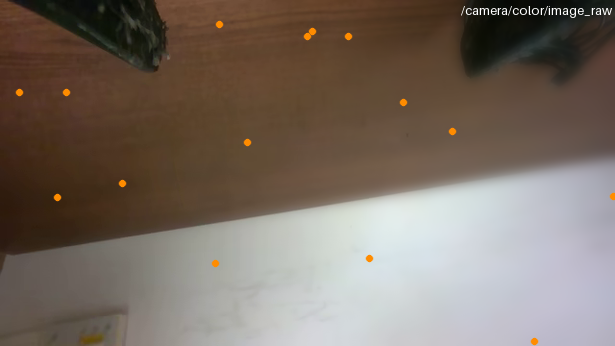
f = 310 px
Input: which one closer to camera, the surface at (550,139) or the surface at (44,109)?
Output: The surface at (44,109) sits closer.
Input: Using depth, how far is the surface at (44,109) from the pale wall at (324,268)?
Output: 461 mm
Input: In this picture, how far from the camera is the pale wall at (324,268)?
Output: It's about 573 mm away.
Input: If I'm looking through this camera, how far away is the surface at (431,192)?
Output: 642 mm or so.
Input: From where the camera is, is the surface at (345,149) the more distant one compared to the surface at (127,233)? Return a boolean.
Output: False
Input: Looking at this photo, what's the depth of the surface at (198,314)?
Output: 538 mm from the camera.
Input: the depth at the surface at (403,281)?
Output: The depth is 560 mm.
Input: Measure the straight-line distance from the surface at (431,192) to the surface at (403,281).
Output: Looks like 192 mm.
